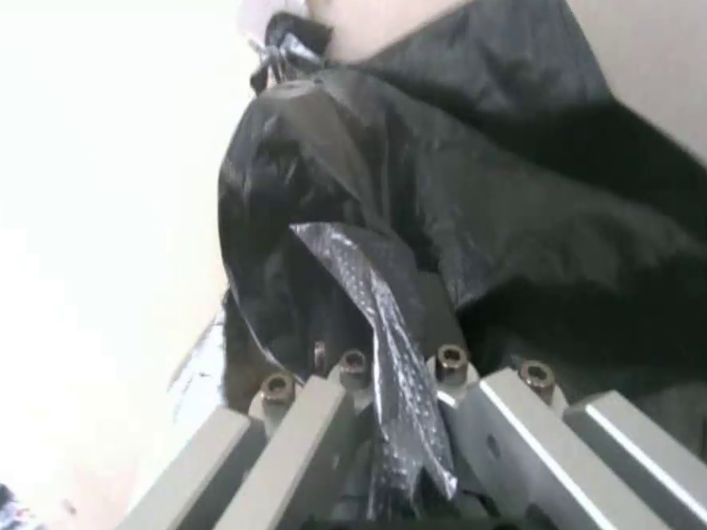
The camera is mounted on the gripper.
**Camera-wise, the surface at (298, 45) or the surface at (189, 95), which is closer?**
The surface at (298, 45).

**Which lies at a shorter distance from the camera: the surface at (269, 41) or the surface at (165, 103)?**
The surface at (269, 41).

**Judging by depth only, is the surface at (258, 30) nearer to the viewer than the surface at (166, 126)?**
Yep.

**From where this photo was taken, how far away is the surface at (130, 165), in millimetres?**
357 mm.

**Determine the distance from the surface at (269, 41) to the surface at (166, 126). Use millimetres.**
130 mm.

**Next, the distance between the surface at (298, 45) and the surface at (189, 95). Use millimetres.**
122 mm.

